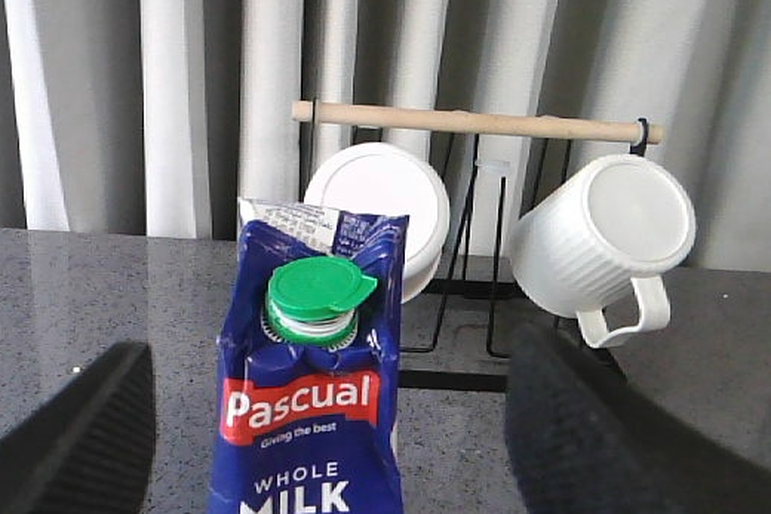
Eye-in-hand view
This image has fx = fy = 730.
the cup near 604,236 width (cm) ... 11.6
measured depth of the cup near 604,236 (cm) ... 42.0
